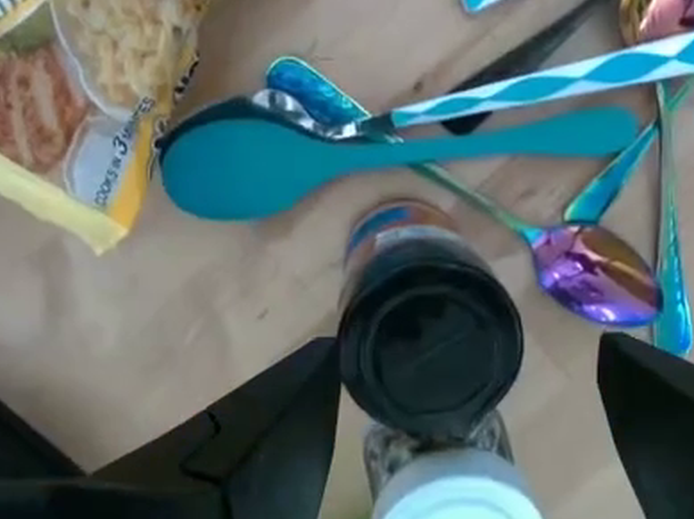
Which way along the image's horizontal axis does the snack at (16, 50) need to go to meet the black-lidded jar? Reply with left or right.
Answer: right
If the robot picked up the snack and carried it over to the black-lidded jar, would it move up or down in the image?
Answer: down
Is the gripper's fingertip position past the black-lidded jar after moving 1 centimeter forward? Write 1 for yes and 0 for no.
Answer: 0
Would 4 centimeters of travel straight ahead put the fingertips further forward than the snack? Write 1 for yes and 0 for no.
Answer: 0
